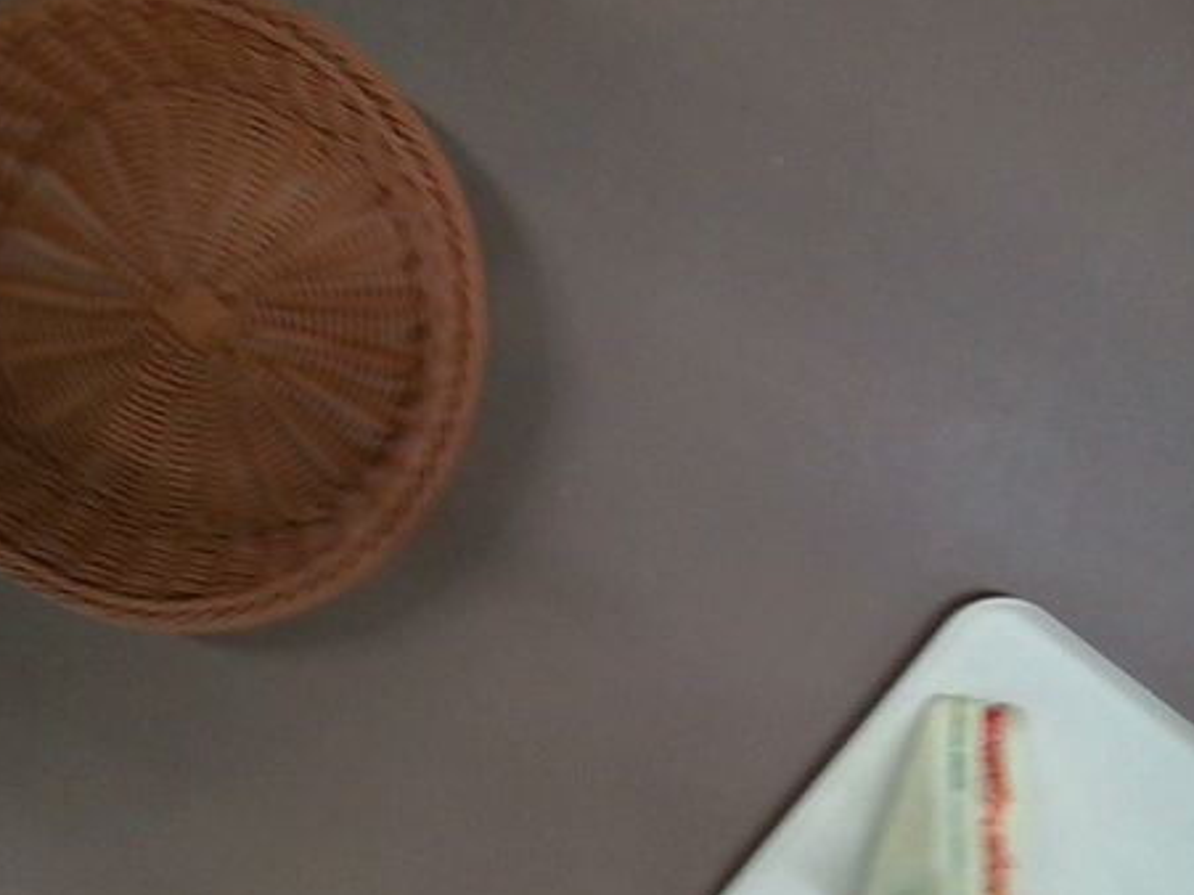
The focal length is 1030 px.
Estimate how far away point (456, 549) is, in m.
0.529
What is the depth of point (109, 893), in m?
0.559
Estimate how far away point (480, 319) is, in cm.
46.2
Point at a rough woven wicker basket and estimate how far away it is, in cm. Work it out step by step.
Location: (162, 295)
Edges: (24, 580), (305, 19)
Size in pixels = √((305 - 24)² + (580 - 19)²) = 627 px
Physical size ≈ 28.5 cm
Distance from the camera = focal length × physical size / size in pixels = 1030 × 28.5 / 627 = 46.8 cm
